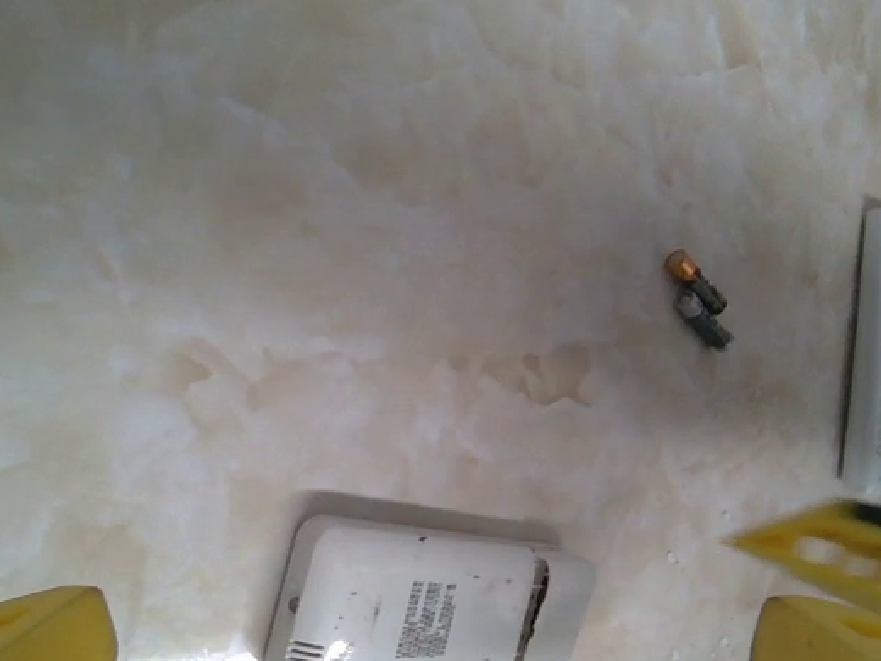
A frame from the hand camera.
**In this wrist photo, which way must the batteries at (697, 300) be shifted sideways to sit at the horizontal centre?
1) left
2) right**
1

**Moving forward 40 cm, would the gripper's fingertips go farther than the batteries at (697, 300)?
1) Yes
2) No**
1

